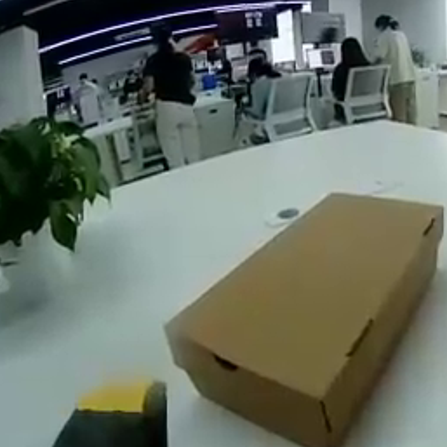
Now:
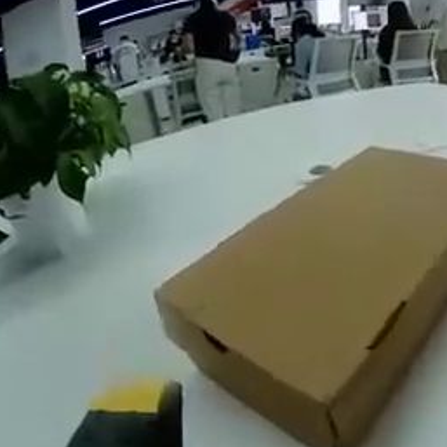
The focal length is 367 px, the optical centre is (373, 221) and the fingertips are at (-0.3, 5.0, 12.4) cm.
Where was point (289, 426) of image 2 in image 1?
[283, 430]
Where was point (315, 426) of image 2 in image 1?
[310, 423]
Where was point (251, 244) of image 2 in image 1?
[244, 283]
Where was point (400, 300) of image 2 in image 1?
[369, 317]
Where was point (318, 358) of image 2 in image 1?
[309, 365]
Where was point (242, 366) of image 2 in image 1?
[246, 380]
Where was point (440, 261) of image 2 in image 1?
[400, 285]
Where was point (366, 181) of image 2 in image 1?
[332, 225]
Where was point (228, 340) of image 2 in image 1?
[235, 359]
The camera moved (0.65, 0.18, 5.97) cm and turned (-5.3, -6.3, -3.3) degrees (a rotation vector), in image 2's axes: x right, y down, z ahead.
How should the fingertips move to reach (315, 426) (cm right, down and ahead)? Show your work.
Match in image 1: (310, 423)
Lens distortion: noticeable, but triangulation still works here
Without the rotation = (310, 423) rotated by (5.3, 6.3, 3.3) degrees = (343, 376)
Parallax in y = 376 − 426 = -50 px
Pixels from centre = 376 − 221 = 155 px
Depth = (focal length × move down − pixels from centre × move ahead) ÷ parallax = (367 × 0.18 − 155 × 5.97) ÷ (-50) = (66.06 − 925.35) ÷ (-50) = -859.29 ÷ (-50) = 17.2 cm
Right of the camera ≈ -3.1 cm
Down from the camera ≈ 10.9 cm
From the fingertips = (right, down, depth) − fingertips = (-3.1, 10.9, 17.2) − (-0.3, 5.0, 12.4) = (-2.8, 5.9, 4.8) cm
Between the fingers? no
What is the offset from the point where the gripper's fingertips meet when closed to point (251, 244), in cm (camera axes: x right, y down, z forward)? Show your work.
Match in image 1: (244, 283)
Lens distortion: too large to triangulate
Depth ≈ 26.6 cm
Right of the camera ≈ -9.2 cm
Down from the camera ≈ 1.7 cm
From the fingertips = (right, down, depth) − fingertips = (-9.2, 1.7, 26.6) − (-0.3, 5.0, 12.4) = (-8.9, -3.3, 14.2) cm
Between the fingers? no
